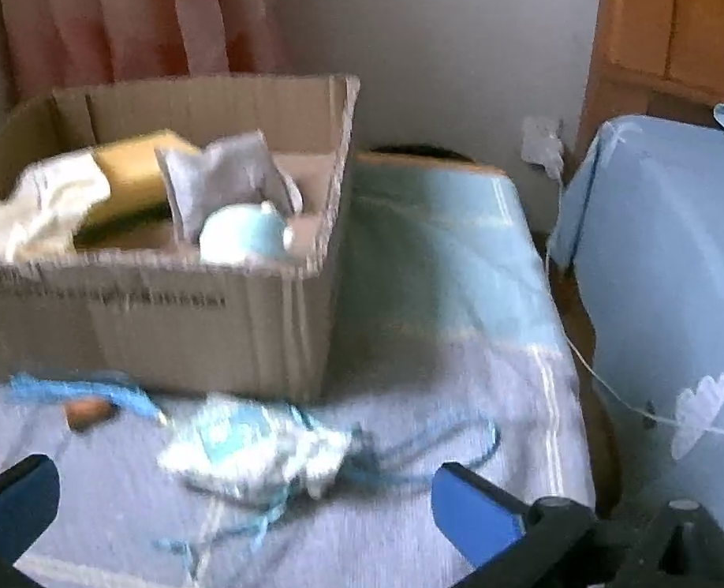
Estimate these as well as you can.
Input: how far is it the grey pouch seen at (225,178) to the small blue-capped plush toy seen at (248,234)
a: 8 cm
b: 5 cm
c: 15 cm
Output: a: 8 cm
Input: Give the depth of the orange bead seen at (89,414) relative to the camera.
a: 111 cm
b: 25 cm
c: 235 cm
d: 52 cm
Output: b: 25 cm
Input: Could you estimate how far the surface at (531,373) is from the camera?
a: 62 cm
b: 29 cm
Output: b: 29 cm
Input: In the actual world, the orange bead seen at (89,414) is how far from the cardboard box seen at (110,308)?
a: 6 cm
b: 3 cm
Output: a: 6 cm
Input: How much distance separates the camera from the cardboard box seen at (110,308)?
a: 23 cm
b: 14 cm
Output: a: 23 cm
Input: Between the surface at (185,320) and the surface at (99,496), what's the distance?
a: 8 cm
b: 14 cm
c: 3 cm
d: 5 cm
Output: a: 8 cm
Input: Camera-to-grey pouch seen at (225,178) range?
a: 57 cm
b: 34 cm
Output: b: 34 cm
